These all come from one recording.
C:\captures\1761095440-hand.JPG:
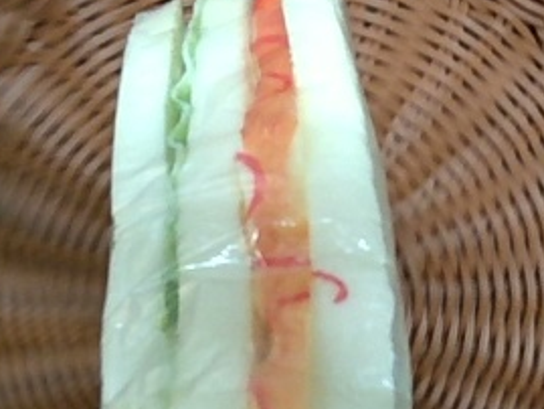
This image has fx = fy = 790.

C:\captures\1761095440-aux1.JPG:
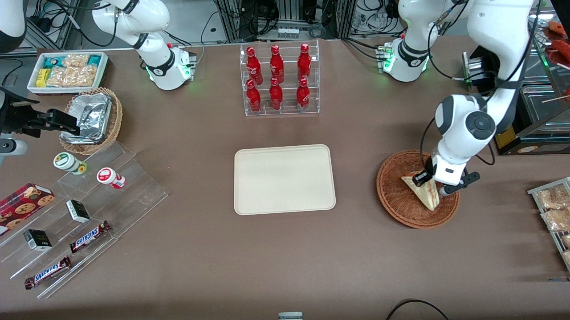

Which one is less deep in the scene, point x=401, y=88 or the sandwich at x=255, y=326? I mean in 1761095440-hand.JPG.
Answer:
Looks like the sandwich at x=255, y=326.
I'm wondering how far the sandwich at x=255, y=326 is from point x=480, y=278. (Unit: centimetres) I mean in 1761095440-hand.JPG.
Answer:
My estimate is 12.7 cm.
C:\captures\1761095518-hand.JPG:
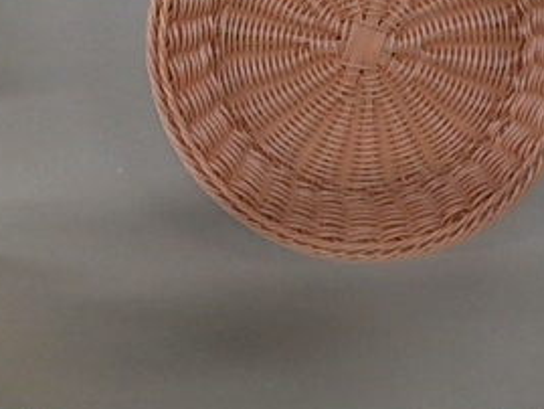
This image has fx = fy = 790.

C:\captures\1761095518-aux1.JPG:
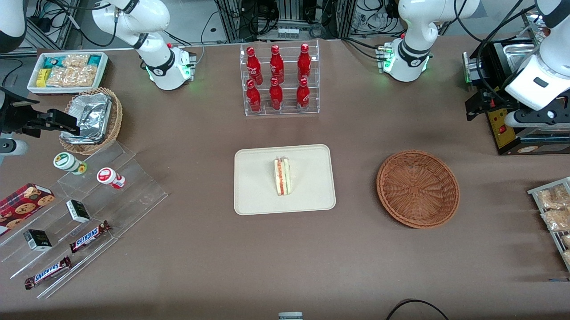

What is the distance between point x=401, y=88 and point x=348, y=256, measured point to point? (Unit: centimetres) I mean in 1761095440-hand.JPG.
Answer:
Close to 11.2 cm.
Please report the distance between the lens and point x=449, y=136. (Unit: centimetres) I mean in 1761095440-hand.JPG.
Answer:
Estimated at 23.5 cm.
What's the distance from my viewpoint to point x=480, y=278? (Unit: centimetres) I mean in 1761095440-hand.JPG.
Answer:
23.8 cm.
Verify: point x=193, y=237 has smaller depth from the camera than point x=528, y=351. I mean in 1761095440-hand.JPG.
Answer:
yes
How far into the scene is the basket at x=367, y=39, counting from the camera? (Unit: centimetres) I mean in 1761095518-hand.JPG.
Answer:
About 55.0 cm.
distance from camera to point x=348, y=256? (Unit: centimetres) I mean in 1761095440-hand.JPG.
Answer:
Around 13.4 cm.
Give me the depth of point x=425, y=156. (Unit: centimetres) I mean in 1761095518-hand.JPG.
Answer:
Maybe 56.6 cm.
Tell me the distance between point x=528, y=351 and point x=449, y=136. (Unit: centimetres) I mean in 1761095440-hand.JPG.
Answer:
Best guess: 7.1 cm.
